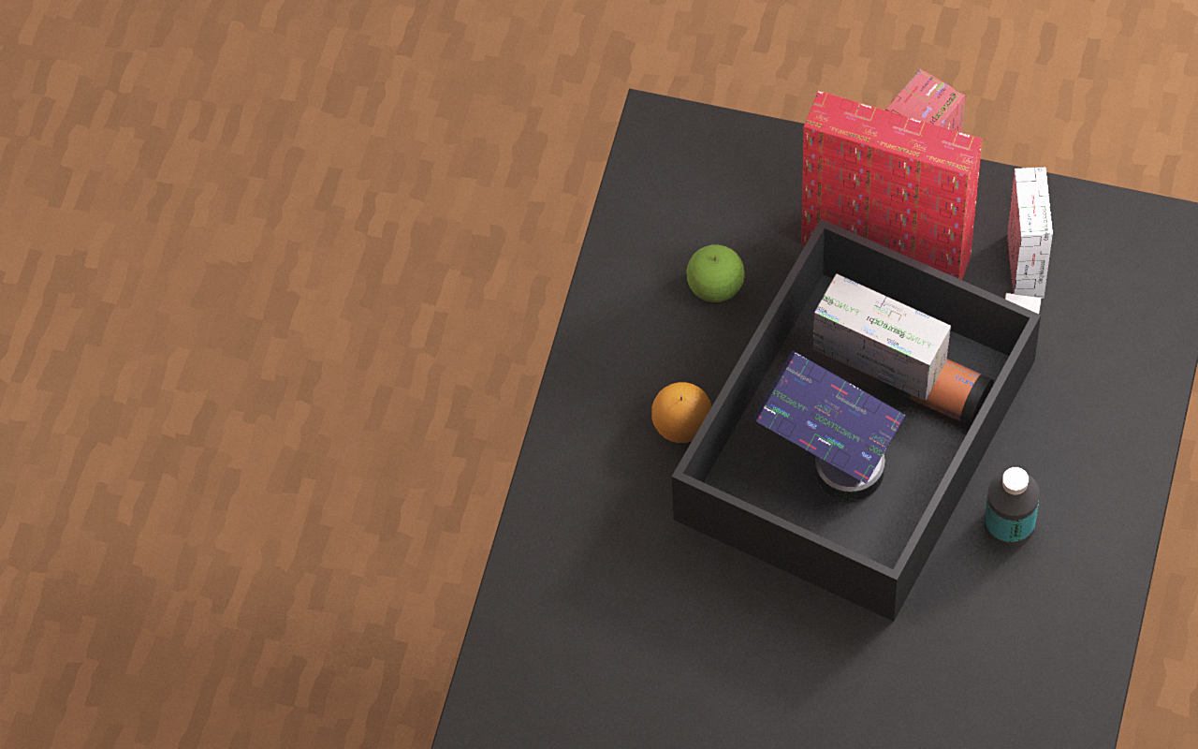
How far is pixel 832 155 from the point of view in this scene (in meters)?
4.652

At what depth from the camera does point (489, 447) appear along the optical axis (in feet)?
18.461

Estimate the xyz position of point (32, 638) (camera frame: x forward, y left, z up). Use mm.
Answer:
(5509, 816, -380)

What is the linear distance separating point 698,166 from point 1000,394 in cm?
54.3

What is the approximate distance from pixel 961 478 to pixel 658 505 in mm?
374

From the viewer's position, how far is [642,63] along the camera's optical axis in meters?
5.929

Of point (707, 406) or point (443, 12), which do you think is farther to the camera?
point (443, 12)

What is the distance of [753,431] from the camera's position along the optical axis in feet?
15.571

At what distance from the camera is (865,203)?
4.722m

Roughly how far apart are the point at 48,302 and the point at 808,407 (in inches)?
62.81

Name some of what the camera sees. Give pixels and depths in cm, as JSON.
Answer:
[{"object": "bottle", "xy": [1012, 507], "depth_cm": 458.1}]

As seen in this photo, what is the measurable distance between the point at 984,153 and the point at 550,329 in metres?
0.721

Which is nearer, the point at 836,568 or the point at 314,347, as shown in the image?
the point at 836,568

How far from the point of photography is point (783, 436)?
4.607 m

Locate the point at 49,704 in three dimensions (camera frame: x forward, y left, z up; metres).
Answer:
(5.460, 0.784, -0.471)

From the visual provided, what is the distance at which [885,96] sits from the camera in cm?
588.4

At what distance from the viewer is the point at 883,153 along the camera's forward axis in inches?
181.19

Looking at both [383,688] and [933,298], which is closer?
[933,298]
